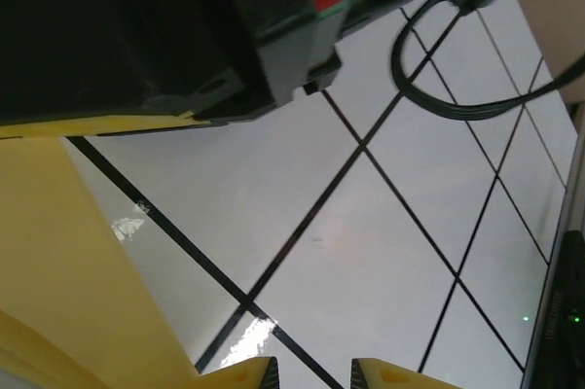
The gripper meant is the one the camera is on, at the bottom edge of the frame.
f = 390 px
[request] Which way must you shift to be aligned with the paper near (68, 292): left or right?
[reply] left
